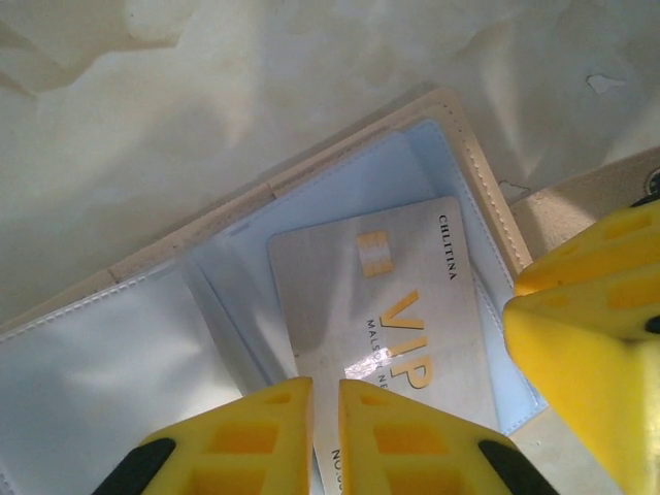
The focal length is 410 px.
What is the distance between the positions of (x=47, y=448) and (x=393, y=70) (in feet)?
0.433

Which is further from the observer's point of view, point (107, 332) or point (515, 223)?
point (515, 223)

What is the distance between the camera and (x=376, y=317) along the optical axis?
10.8 centimetres

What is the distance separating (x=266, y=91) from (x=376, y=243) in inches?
1.95

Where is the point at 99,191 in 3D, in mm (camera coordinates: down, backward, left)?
(-14, -97, 54)

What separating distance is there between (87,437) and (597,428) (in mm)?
111

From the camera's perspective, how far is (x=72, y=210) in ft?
0.313

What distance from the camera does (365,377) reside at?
0.108 metres

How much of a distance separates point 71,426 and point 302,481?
0.066m

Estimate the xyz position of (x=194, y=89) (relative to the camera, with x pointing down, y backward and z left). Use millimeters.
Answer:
(-41, -102, 32)

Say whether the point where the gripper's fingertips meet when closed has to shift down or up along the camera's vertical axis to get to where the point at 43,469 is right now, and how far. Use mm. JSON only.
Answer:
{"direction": "down", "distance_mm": 18}

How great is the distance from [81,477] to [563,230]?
6.09 inches

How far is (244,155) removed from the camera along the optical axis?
10.5 centimetres

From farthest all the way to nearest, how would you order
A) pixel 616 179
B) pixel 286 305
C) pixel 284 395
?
pixel 616 179 → pixel 286 305 → pixel 284 395

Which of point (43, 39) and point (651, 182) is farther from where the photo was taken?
point (651, 182)

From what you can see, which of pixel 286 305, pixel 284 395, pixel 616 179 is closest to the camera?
pixel 284 395

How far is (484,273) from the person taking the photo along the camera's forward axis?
0.117 meters

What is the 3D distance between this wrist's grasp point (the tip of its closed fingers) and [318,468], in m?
0.032

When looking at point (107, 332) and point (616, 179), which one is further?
point (616, 179)

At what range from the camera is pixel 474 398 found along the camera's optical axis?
11.9cm

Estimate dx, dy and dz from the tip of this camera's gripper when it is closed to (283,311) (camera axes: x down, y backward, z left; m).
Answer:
(-0.019, -0.009, 0.011)

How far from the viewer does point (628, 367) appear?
0.061 metres

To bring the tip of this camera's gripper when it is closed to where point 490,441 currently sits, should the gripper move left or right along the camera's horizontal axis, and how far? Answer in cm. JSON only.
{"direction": "right", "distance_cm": 2.6}

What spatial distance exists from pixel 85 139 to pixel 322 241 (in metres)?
0.062

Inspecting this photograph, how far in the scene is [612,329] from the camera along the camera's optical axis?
6.4 cm

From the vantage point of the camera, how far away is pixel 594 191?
0.135 m

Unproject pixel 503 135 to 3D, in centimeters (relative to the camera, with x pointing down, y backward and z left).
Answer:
(-3.6, -12.6, -5.6)
